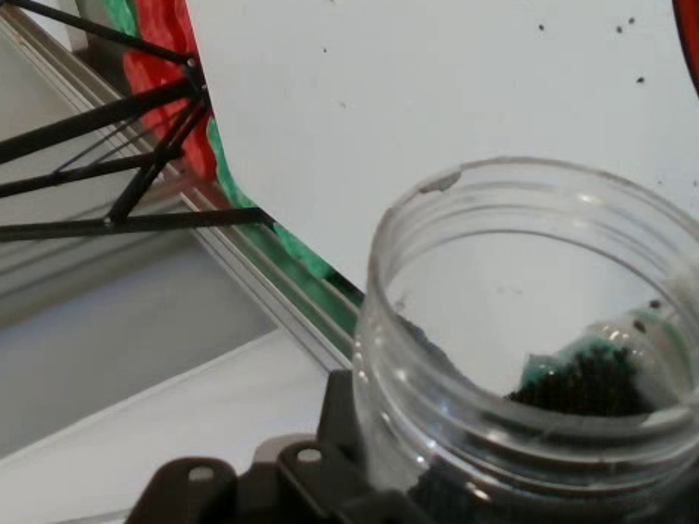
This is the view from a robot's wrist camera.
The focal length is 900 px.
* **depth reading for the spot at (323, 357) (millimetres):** 871
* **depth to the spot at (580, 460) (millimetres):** 134
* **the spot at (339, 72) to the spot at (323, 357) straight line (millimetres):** 376
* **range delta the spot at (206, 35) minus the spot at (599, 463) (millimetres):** 615
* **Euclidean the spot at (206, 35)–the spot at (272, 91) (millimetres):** 117
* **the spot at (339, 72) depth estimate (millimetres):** 560
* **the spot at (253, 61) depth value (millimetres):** 682
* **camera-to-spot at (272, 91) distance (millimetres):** 672
